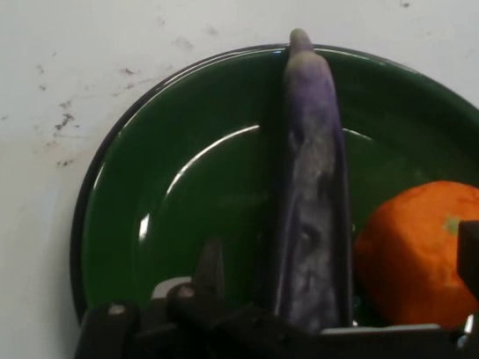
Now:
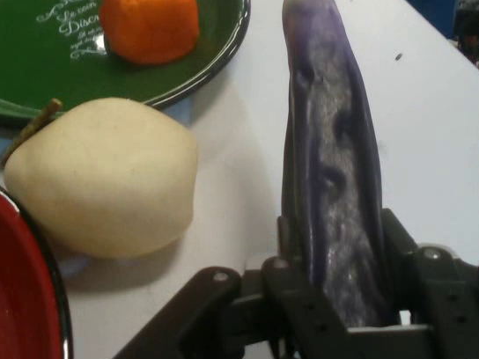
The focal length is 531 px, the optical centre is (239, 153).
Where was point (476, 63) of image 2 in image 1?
out of view
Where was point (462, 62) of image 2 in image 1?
out of view
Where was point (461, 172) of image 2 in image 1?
out of view
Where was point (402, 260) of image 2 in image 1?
on the gripper
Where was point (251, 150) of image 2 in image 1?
out of view
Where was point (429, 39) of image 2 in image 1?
out of view
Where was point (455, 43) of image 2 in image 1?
out of view
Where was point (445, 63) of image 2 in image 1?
out of view
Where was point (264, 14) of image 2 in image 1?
out of view
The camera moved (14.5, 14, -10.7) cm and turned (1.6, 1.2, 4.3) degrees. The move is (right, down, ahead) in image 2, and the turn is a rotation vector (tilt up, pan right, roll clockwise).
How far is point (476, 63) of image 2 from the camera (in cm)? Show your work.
Same point in image 1: out of view, so can't triangulate
Depth by eye: about 71.5 cm
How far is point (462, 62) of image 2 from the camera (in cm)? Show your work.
Same point in image 1: out of view, so can't triangulate
Depth by eye: about 38.1 cm
